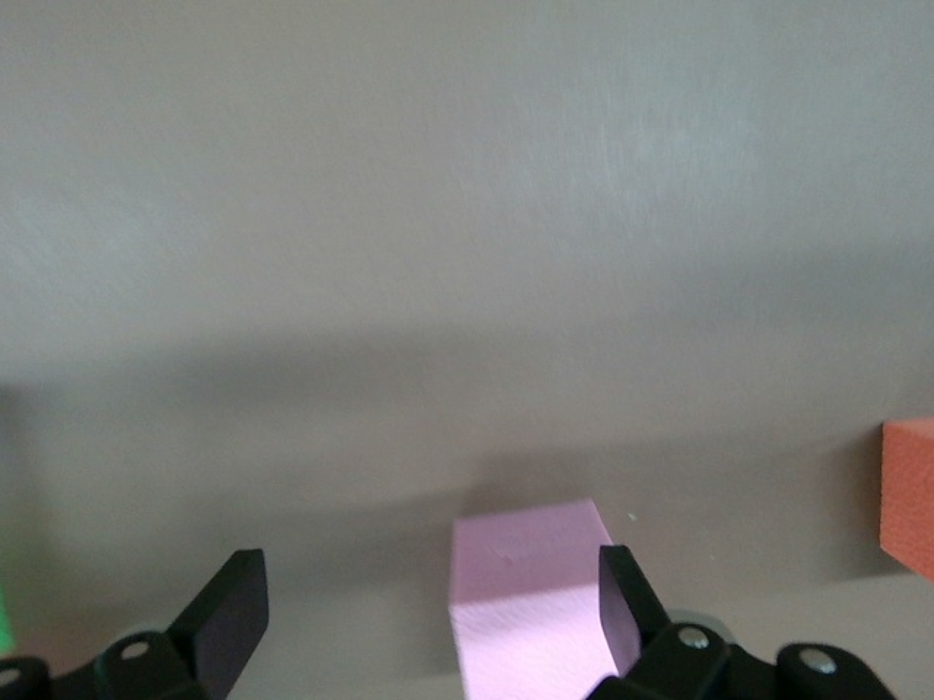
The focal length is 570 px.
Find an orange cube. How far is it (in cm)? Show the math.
Pixel: (912, 496)
Opposite edges: (906, 420), (906, 566)
Size in the image = 566 - 420 = 146 px
True size: about 6.0 cm
Depth = focal length * true size / size in the image = 570 * 6.0 / 146 = 23.4 cm
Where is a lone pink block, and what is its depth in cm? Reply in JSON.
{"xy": [529, 601], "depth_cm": 18.6}
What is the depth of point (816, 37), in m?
0.214
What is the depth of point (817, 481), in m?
0.241
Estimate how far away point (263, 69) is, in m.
0.212
